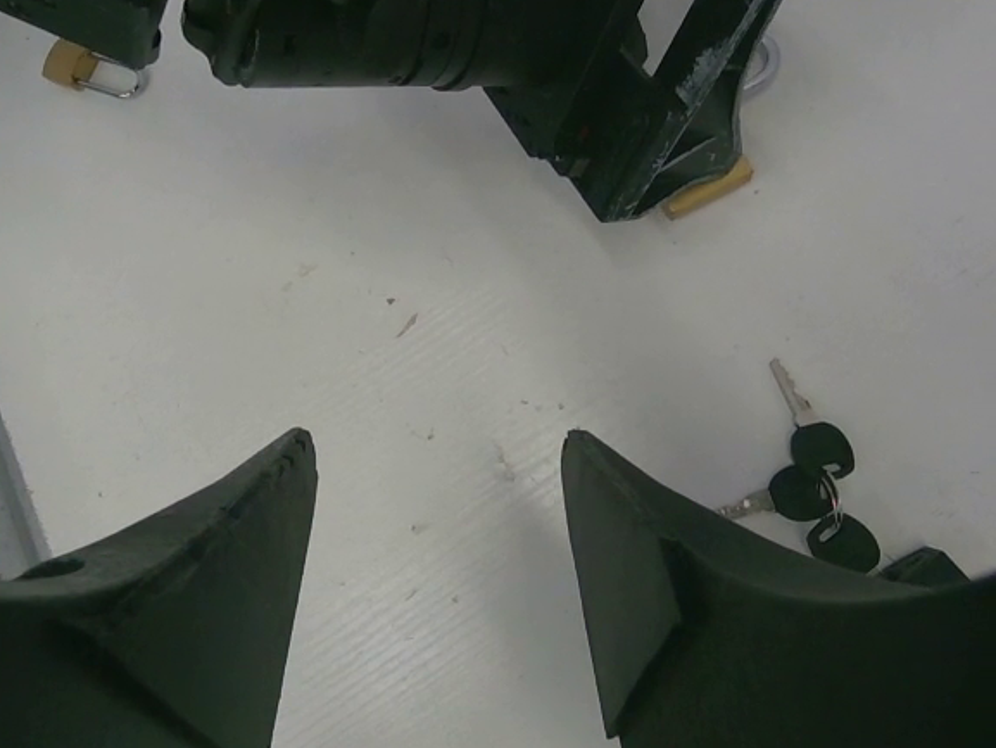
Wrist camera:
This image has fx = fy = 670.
> The gripper must shift which way to line up with the key located at [820, 448], left or right? Return JSON.
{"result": "right"}
> How far forward must the end effector still travel before its fingertips draw even with the key located at [820, 448], in mm? Return JSON.
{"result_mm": 64}
